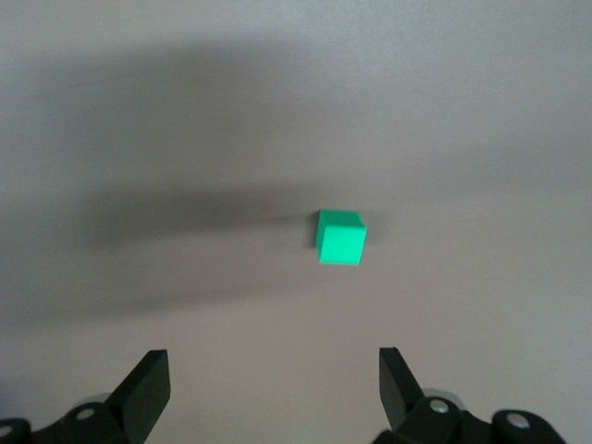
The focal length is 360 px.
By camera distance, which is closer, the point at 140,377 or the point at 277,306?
the point at 140,377

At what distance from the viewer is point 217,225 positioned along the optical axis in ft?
1.072

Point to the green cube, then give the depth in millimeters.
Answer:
(340, 237), 302 millimeters

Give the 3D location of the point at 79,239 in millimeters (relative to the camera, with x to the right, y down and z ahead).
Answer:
(-200, 14, 324)

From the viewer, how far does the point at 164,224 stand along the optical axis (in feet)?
1.058

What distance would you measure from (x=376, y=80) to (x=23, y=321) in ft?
1.345

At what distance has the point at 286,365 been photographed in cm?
41.2

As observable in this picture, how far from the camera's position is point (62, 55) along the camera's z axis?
258mm

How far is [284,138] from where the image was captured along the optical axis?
295 mm

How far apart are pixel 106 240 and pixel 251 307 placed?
15.2 cm

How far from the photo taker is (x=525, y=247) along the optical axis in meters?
0.359

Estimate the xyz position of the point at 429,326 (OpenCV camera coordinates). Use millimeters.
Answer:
(147, 116, 399)

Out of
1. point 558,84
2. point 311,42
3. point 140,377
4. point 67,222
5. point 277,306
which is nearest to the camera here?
point 140,377

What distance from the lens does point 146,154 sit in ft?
0.963

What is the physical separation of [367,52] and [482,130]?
120 millimetres

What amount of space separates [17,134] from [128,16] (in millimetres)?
131

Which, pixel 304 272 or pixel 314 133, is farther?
pixel 304 272

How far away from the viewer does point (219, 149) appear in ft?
0.971
